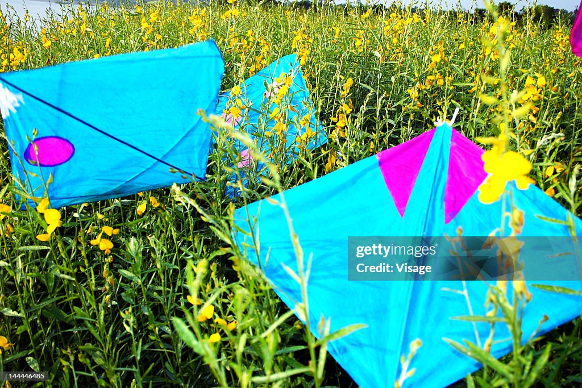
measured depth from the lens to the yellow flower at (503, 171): 39.0 cm
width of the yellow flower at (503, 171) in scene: 3.5 cm
